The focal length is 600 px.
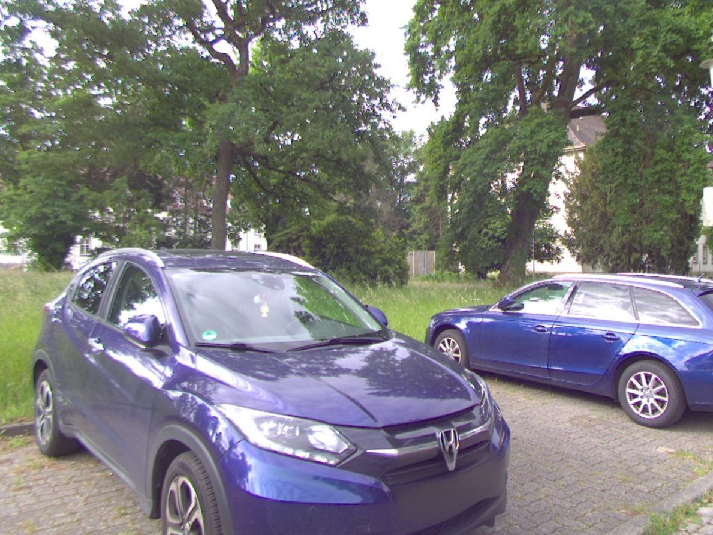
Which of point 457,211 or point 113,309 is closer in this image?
point 113,309

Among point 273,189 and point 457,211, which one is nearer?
point 457,211

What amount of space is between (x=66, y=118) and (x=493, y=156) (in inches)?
600

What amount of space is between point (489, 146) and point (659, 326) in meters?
17.6

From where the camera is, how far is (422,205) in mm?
66978

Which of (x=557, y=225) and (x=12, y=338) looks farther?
(x=557, y=225)

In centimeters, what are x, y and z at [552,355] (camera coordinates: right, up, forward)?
(223, -95, 656)

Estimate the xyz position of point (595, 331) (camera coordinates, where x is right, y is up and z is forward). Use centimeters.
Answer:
(255, -66, 614)

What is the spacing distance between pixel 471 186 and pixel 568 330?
16.3 m

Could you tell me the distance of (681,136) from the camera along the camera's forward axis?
19.5 m

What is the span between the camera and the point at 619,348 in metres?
5.93

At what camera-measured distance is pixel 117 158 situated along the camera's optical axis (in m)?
19.1

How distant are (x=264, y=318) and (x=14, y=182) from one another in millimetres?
47763

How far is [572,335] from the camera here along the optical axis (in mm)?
6356

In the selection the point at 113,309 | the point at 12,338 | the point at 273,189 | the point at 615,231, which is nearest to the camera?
the point at 113,309

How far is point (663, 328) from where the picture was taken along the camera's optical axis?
5578mm

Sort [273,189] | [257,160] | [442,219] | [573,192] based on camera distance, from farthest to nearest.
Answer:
[573,192]
[273,189]
[442,219]
[257,160]

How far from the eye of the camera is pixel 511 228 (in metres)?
25.7

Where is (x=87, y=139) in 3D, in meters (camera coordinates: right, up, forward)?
(-8.81, 4.07, 20.47)

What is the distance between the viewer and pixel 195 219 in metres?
44.5

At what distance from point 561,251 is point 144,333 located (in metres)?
45.7

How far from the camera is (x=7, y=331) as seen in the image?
6789 mm

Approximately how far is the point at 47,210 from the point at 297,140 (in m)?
21.6
